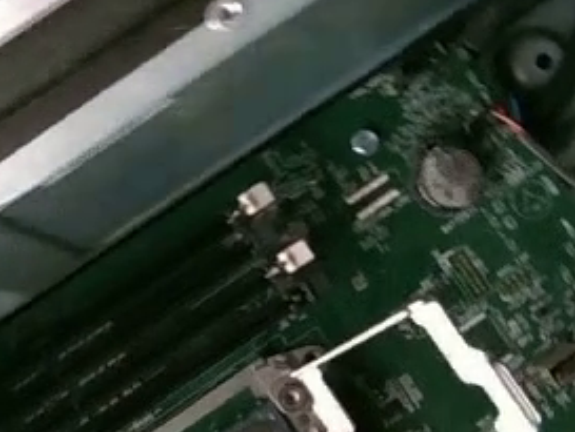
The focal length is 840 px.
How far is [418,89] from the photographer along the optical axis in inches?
10.63

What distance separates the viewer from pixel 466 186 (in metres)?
0.260

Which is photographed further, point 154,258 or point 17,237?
point 154,258

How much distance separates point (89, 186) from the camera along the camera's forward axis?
0.182 metres

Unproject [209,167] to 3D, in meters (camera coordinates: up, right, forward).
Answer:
(0.015, -0.024, 0.253)

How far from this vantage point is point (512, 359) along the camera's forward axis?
262 mm

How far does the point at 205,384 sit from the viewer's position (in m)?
0.253

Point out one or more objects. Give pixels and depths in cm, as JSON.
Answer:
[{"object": "cpu cover", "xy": [455, 426], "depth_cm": 25.7}]

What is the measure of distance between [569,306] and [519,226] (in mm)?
29

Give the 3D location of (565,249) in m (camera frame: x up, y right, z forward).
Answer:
(-0.011, 0.087, 0.266)

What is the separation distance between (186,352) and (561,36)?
0.165 metres

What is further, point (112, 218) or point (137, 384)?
point (137, 384)

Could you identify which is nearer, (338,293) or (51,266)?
(51,266)

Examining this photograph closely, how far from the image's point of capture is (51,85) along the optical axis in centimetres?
11.1

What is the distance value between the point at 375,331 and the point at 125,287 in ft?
0.254

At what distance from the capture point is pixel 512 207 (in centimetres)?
26.7

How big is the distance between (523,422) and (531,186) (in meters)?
0.090

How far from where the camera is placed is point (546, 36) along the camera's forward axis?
289 mm
